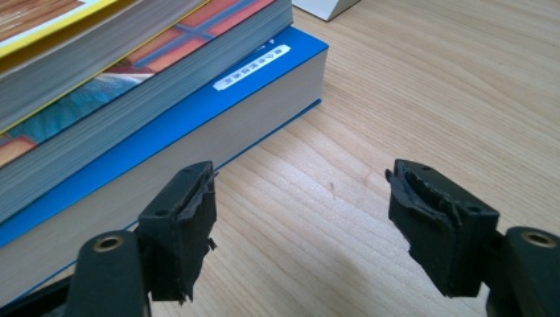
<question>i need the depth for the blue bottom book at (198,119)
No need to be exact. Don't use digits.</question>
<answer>One hundred twenty-six millimetres.</answer>
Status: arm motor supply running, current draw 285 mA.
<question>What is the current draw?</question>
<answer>285 mA</answer>
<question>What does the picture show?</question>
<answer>A stack of thick books sits on a light wood-grain surface, with two black gripper fingers in the foreground.</answer>
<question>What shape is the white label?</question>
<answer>It is a narrow rectangular strip.</answer>
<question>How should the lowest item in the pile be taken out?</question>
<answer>Lift off the ones above first.</answer>
